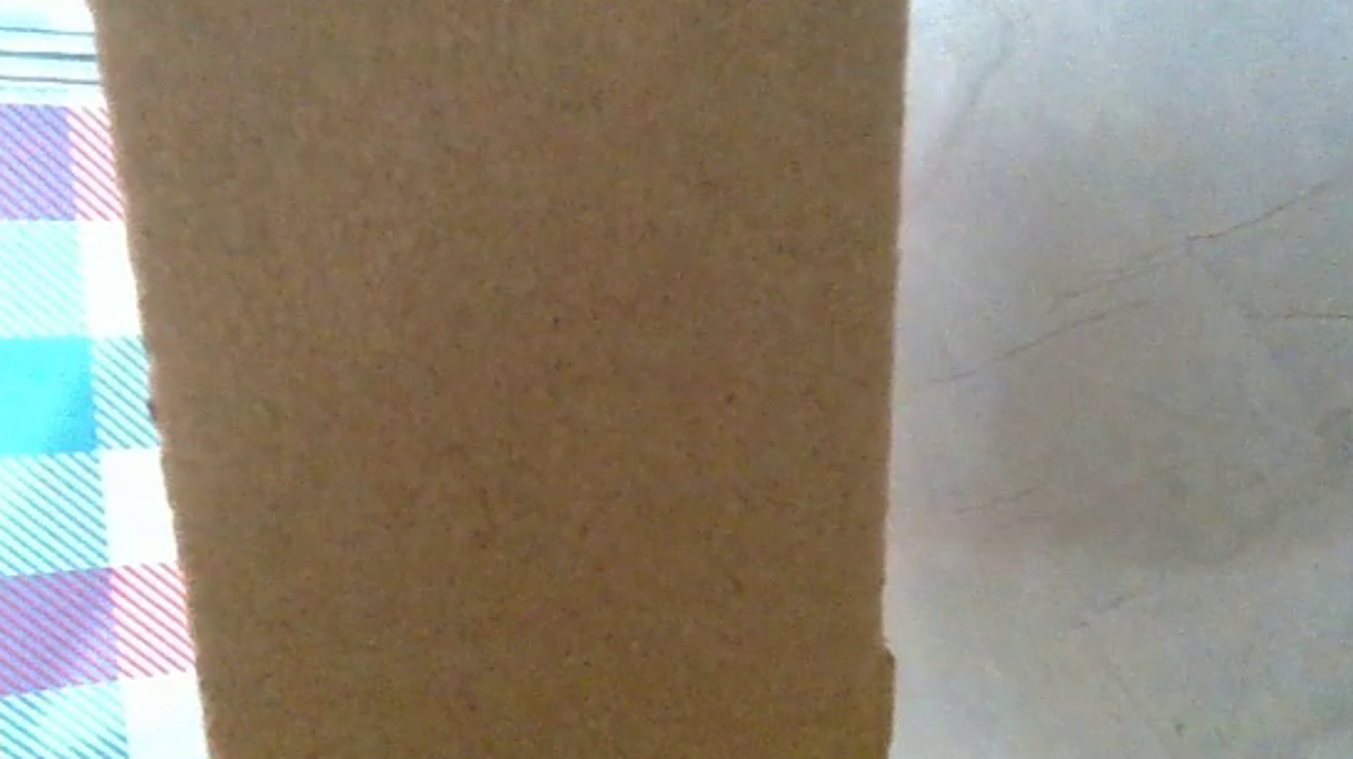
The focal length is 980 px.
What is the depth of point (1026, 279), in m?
0.21
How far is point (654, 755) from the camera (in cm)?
6.3
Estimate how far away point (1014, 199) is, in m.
0.21
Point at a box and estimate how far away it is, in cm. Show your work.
Pixel: (525, 494)
Edge pixels: (175, 518), (882, 518)
Size in pixels = 882 - 175 = 707 px
True size ≈ 4.3 cm
Distance from the camera = focal length * true size / size in pixels = 980 * 4.3 / 707 = 6.0 cm
